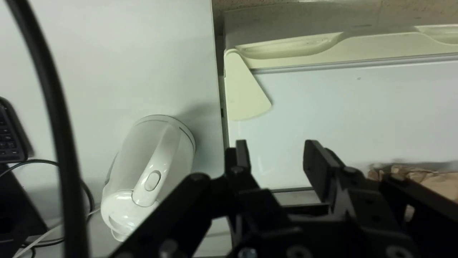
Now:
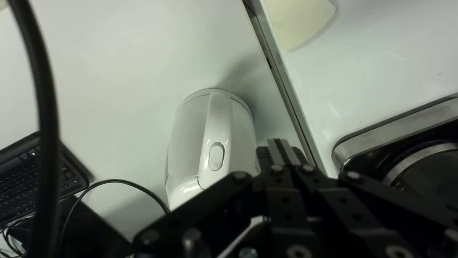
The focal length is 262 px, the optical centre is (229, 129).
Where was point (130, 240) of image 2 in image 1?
[46, 221]
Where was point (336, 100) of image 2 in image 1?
[256, 164]
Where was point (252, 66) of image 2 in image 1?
[208, 112]
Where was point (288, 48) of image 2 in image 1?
[233, 118]
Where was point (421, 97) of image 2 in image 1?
hidden
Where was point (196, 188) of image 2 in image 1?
[128, 198]
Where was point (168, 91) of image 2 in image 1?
[133, 106]
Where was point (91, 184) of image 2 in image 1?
[29, 159]
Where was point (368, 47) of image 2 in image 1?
[286, 136]
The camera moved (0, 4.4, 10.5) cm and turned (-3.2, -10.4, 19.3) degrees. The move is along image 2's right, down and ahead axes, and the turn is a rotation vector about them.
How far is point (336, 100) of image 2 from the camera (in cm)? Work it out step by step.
In image 1: (256, 164)
Lens distortion: small
With the camera's turn undone = (256, 164) rotated by (3.2, 10.4, -19.3) degrees = (312, 131)
Parallax in y = 131 - 100 = 31 px
Pixels from centre = 131 - 129 = 2 px
Depth = (focal length * move down - pixels from centre * move ahead) / parallax = (262 * 4.4 - 2 * 10.5) / 31 = (1152.8 - 21) / 31 = 1131.8 / 31 = 36.5 cm
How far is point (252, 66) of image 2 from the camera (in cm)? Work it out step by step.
In image 1: (208, 112)
Lens distortion: small
With the camera's turn undone = (208, 112) rotated by (3.2, 10.4, -19.3) degrees = (248, 97)
Parallax in y = 97 - 66 = 31 px
Pixels from centre = 97 - 129 = -32 px
Depth = (focal length * move down - pixels from centre * move ahead) / parallax = (262 * 4.4 - (-32) * 10.5) / 31 = (1152.8 - (-336)) / 31 = 1488.8 / 31 = 48.0 cm
